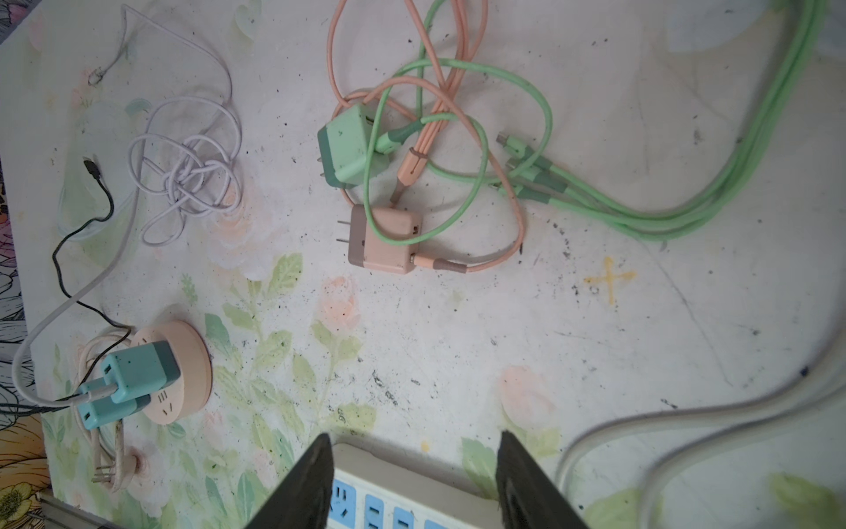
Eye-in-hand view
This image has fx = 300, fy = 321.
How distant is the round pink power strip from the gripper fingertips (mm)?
Roughly 321mm.
